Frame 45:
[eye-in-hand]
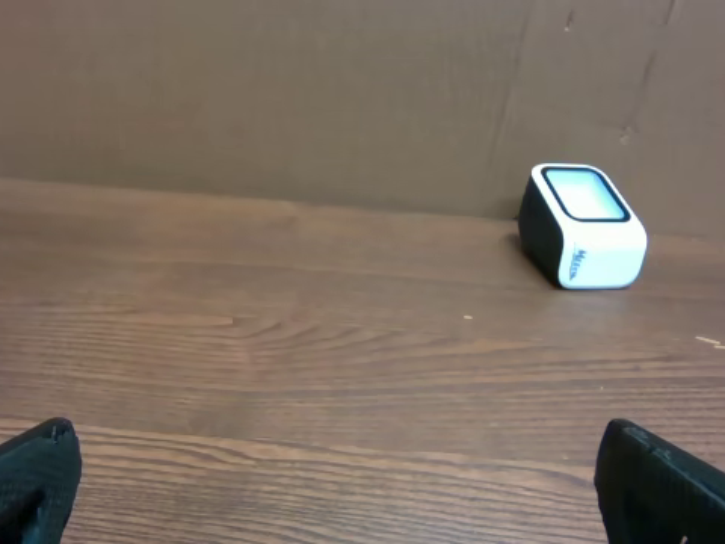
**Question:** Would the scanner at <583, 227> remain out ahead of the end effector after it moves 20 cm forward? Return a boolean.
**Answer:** true

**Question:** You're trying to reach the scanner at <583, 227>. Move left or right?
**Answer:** Right for the scanner at <583, 227>.

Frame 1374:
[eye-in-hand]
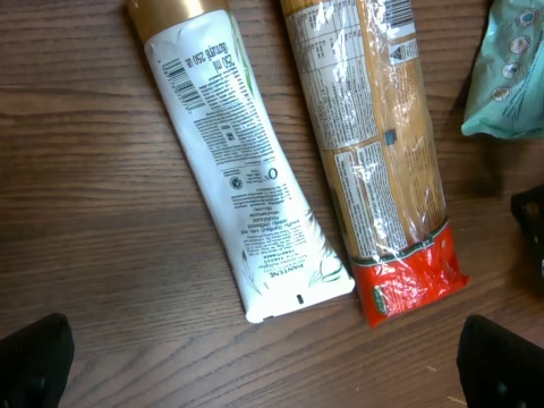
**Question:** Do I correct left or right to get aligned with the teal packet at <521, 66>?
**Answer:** That's right.

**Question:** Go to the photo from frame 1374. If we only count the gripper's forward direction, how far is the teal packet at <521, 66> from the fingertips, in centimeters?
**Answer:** 21.1 cm or so.

